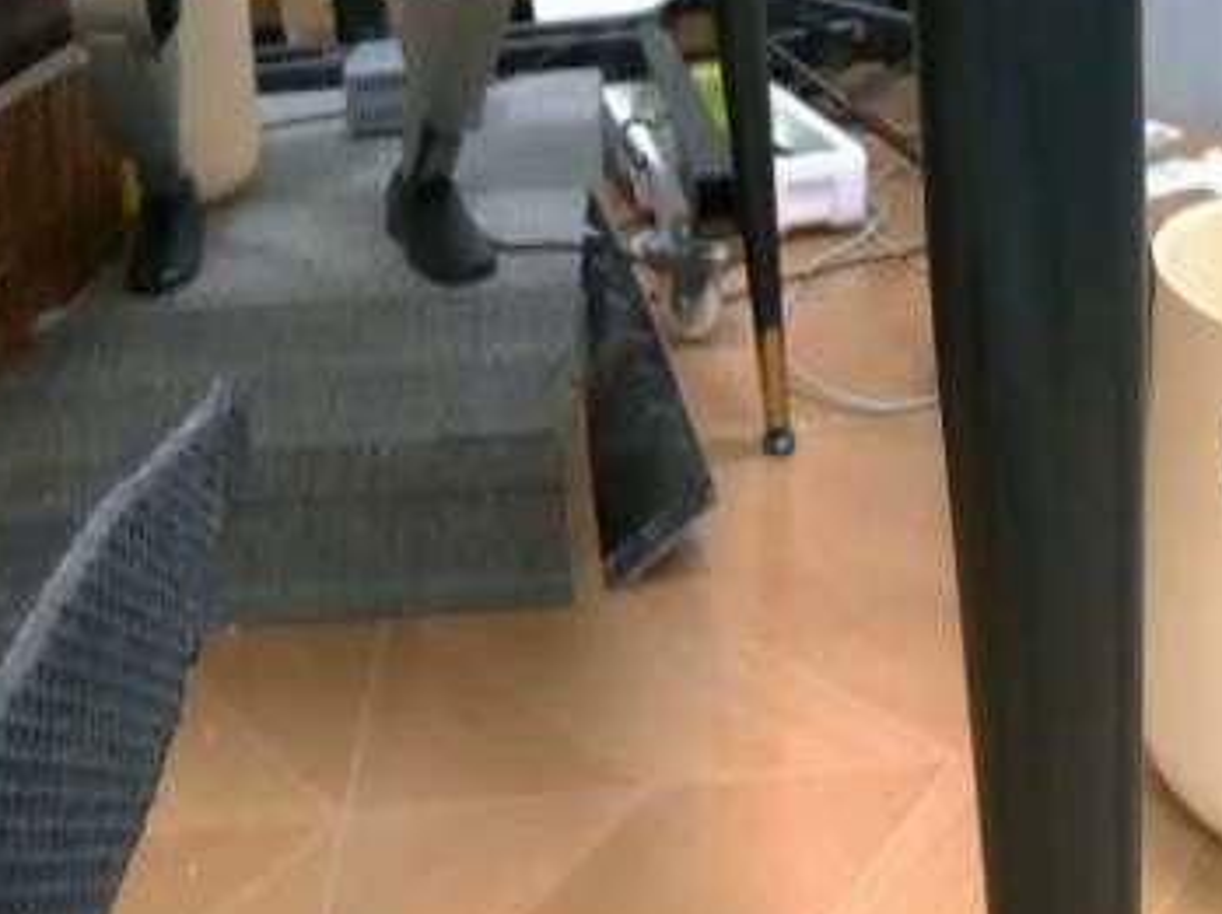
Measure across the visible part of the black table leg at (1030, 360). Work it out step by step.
Actual size ≈ 4.6 cm
Endpoints: (939, 363), (1142, 357)
Apparent size = √((1142 − 939)² + (363 − 357)²) = 203 px
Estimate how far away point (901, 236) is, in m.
1.394
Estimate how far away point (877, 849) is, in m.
0.670
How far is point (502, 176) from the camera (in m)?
1.304
